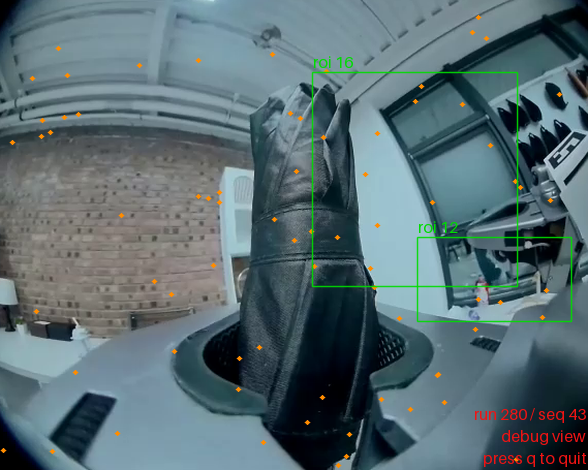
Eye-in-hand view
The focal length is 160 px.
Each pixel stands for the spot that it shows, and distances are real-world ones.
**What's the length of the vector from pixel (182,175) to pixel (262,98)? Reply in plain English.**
1.146 m

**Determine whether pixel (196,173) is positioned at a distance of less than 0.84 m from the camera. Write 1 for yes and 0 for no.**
0

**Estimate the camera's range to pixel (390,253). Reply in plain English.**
Looks like 1.163 m.

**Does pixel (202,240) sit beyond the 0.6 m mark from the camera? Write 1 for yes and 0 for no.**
1

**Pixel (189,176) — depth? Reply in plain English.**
Estimated at 1.128 m.

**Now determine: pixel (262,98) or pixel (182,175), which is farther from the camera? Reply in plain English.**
Pixel (262,98) is more distant.

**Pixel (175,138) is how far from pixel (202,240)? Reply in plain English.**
About 0.989 m apart.

